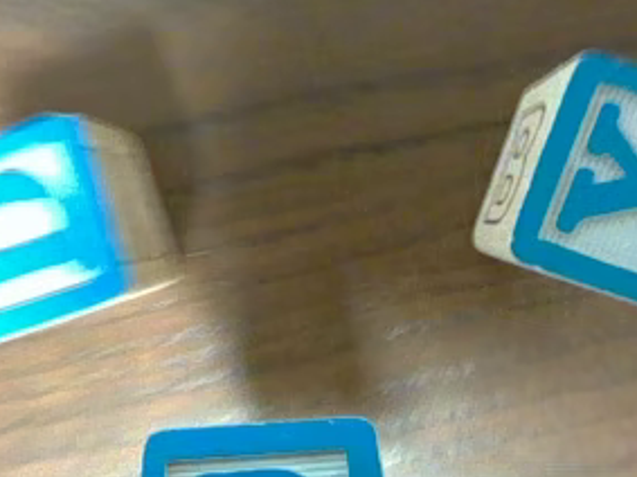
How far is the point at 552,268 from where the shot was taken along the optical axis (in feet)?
0.345

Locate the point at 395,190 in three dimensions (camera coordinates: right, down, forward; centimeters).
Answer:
(1.4, -0.9, 13.8)

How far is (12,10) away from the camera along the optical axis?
141mm

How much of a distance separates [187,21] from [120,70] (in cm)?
1.6

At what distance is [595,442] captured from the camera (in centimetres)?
13.6

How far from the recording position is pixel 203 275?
5.50 inches

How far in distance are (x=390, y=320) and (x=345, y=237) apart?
0.018 meters

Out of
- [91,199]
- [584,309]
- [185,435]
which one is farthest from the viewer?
[584,309]

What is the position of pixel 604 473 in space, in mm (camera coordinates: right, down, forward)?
(52, 43, 136)

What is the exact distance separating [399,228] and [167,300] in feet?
0.152

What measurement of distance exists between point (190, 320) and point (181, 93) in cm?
4.4

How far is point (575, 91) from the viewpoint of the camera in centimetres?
10.5

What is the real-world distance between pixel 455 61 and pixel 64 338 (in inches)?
3.60

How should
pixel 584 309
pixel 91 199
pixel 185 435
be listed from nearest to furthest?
1. pixel 185 435
2. pixel 91 199
3. pixel 584 309

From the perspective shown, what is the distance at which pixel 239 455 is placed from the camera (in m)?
0.085

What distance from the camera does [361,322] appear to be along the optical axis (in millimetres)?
138

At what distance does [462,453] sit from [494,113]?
0.206 feet

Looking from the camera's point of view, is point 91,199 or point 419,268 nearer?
point 91,199

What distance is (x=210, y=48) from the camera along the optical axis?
0.139 m

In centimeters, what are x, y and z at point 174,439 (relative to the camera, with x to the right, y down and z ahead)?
(-1.7, 2.4, 8.6)

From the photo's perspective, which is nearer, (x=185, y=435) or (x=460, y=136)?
(x=185, y=435)

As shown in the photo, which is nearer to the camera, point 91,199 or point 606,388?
point 91,199

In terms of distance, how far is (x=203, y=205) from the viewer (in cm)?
14.0
